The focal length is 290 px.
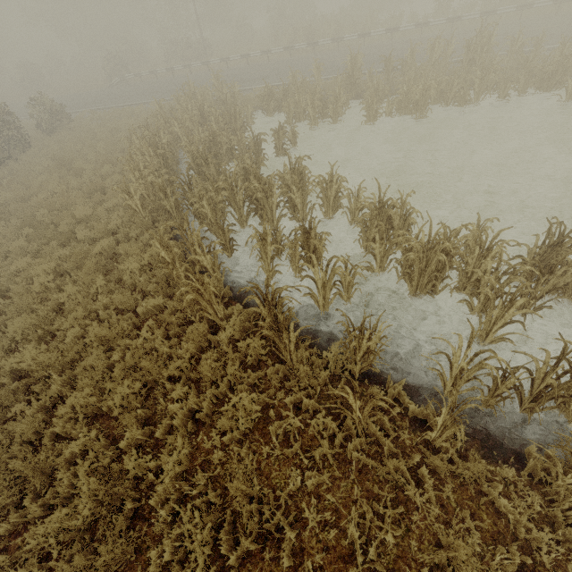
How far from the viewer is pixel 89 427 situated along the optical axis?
535 cm

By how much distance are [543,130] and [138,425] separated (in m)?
16.2

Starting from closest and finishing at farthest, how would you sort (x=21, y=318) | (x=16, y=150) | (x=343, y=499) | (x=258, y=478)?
1. (x=343, y=499)
2. (x=258, y=478)
3. (x=21, y=318)
4. (x=16, y=150)

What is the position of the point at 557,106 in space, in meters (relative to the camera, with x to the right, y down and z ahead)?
(11.36, -7.50, 11.98)

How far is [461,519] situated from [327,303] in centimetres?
384

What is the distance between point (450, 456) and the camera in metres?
4.03

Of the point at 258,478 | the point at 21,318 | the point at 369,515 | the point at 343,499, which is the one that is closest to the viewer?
the point at 369,515

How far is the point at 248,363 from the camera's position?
544cm

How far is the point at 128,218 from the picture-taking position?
9703mm

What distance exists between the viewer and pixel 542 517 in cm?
357

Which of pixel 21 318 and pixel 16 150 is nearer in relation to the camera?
pixel 21 318

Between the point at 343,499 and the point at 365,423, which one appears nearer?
the point at 343,499

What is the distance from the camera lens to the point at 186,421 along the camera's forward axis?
16.7ft

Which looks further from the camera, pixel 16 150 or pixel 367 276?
pixel 16 150

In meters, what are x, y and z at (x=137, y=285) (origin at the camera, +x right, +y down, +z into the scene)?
(-3.87, -0.01, 7.43)

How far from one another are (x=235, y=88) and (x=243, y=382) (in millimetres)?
17825

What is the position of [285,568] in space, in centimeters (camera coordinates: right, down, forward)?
(-1, 363, 367)

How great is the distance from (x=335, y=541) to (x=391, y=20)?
31329 millimetres

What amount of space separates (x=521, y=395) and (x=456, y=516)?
1976 mm

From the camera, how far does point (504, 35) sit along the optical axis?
16.7m

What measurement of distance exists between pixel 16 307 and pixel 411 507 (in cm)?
990

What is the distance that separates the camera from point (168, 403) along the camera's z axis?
512 centimetres
